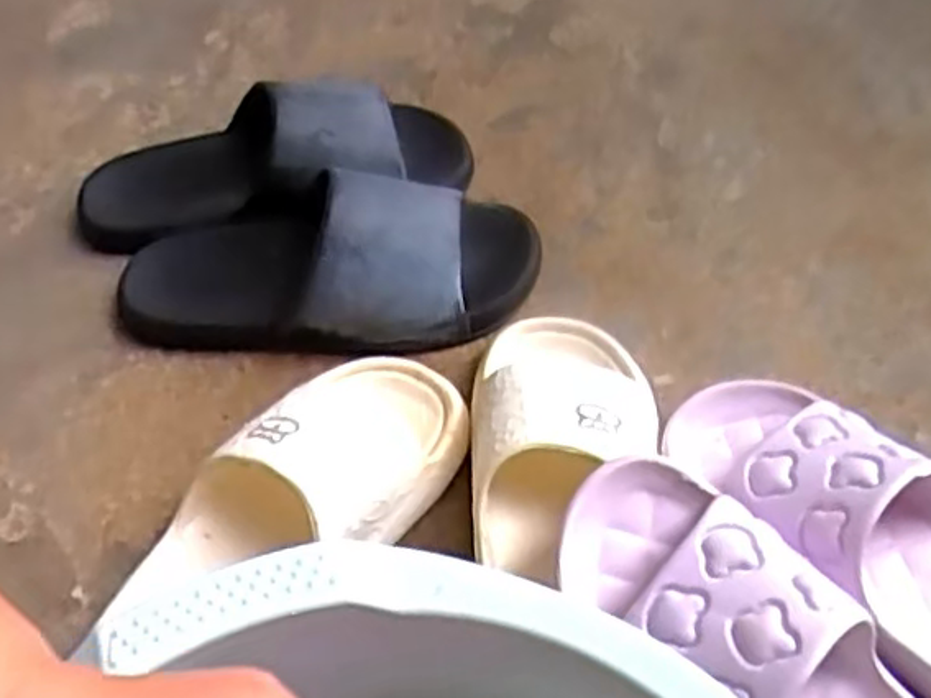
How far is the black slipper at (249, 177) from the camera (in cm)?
66.8
